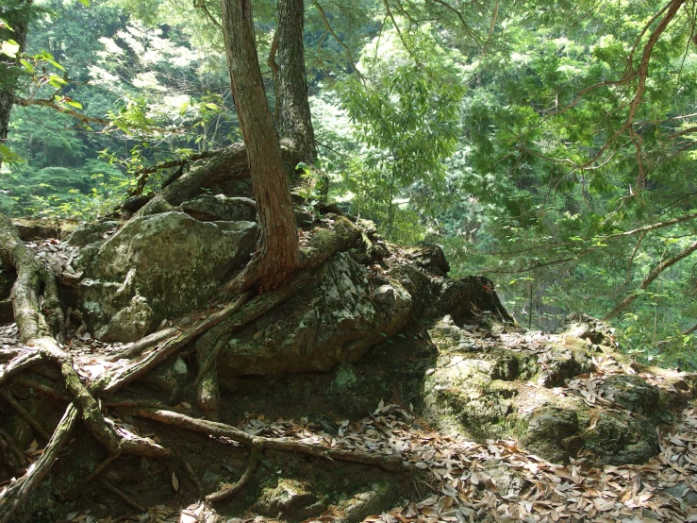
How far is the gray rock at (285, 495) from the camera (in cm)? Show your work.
Edges: (252, 510), (307, 485)
Real size ≈ 37.7 cm
Apparent size = √((307 - 252)² + (510 - 485)²) = 60 px
Focal length ≈ 460 px
Depth = focal length · real size / apparent size = 460 · 37.7 / 60 = 289.0 cm
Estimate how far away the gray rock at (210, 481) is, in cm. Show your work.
Edges: (208, 469), (208, 493)
Real size ≈ 15.0 cm
Apparent size = 493 - 469 = 24 px
Depth = focal length · real size / apparent size = 460 · 15.0 / 24 = 287.5 cm
